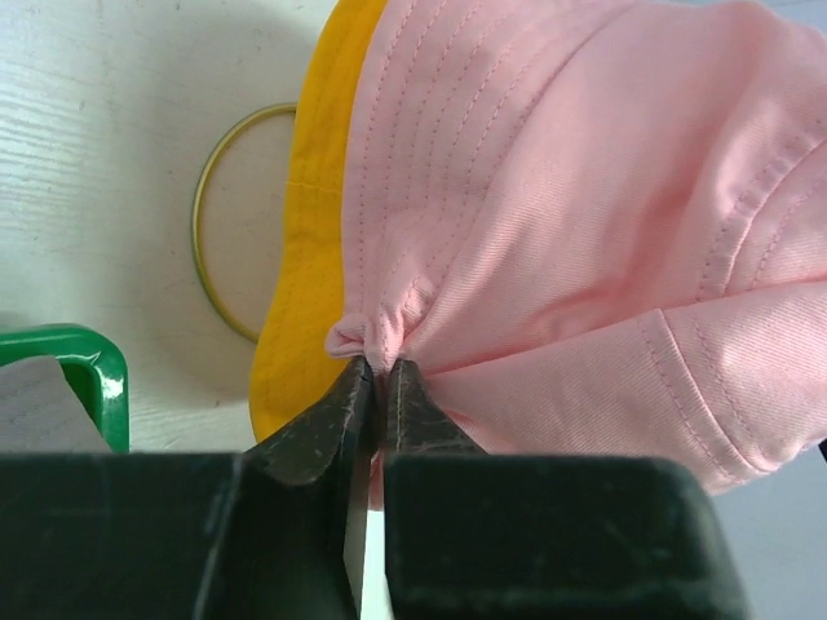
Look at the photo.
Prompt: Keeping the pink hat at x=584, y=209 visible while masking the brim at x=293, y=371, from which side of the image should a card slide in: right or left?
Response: left

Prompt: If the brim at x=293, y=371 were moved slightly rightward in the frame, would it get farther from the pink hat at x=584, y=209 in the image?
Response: no

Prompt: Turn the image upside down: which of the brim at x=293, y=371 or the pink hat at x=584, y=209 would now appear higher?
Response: the brim

